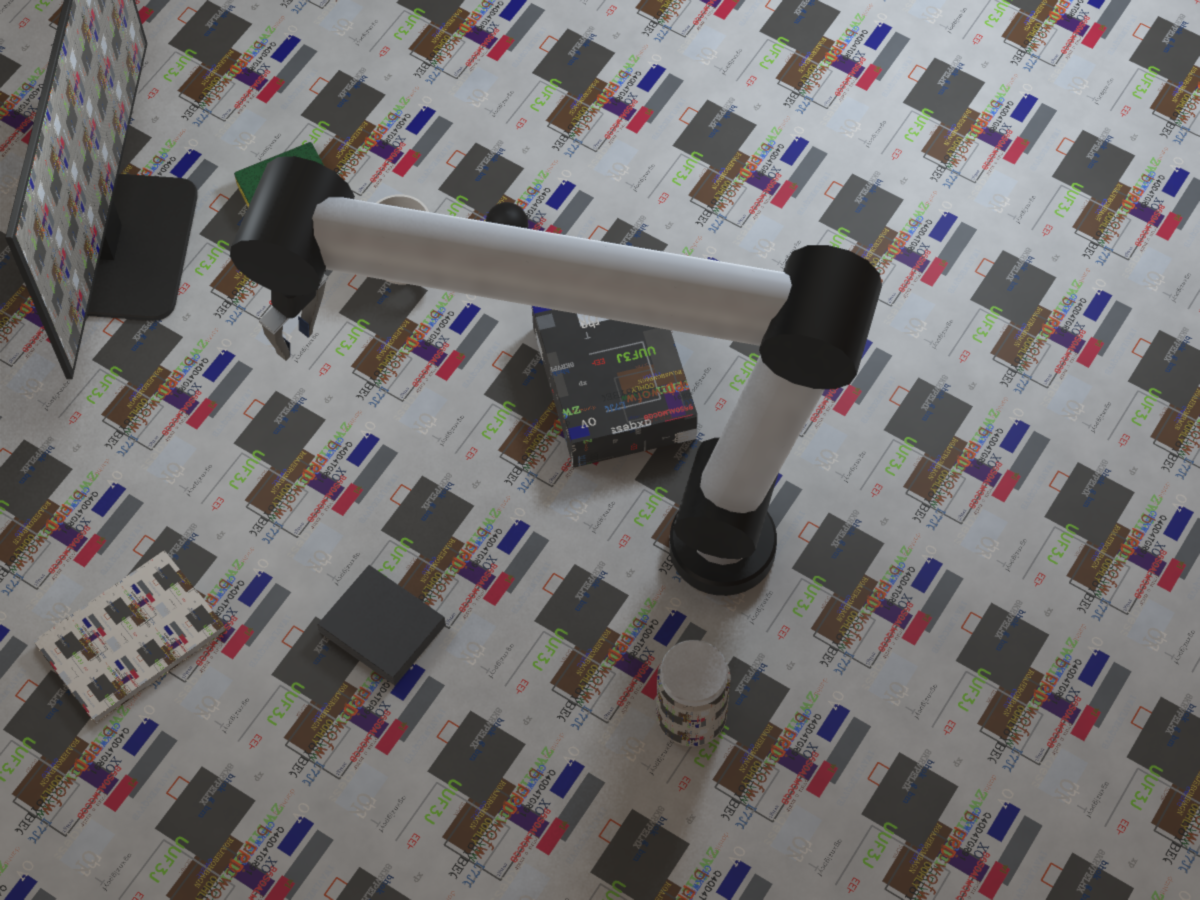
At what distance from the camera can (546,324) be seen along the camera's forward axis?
9.700 ft

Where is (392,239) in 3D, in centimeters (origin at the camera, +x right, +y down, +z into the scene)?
(-21.2, -21.5, 239.7)

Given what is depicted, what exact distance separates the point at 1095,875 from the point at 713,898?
0.438m

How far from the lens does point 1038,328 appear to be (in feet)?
9.909

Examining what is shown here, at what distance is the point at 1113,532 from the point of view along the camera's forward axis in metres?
2.883

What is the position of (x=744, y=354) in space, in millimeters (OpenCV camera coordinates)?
(186, -123, 3007)

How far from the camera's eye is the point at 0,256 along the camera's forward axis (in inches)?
121.66

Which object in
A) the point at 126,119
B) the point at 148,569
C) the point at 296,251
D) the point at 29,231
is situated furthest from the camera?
the point at 126,119

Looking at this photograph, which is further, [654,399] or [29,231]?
[654,399]

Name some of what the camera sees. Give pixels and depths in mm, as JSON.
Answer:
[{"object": "book", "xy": [129, 636], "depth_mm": 2816}]

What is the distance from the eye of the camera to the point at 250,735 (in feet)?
9.096

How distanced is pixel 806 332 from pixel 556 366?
694 mm

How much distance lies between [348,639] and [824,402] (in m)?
0.675

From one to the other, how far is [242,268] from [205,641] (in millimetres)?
567

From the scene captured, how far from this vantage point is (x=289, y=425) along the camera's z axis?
2967 mm

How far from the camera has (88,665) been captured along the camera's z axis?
110.19 inches

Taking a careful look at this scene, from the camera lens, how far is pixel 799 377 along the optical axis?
2.354 metres

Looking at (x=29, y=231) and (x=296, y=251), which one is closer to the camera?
(x=296, y=251)
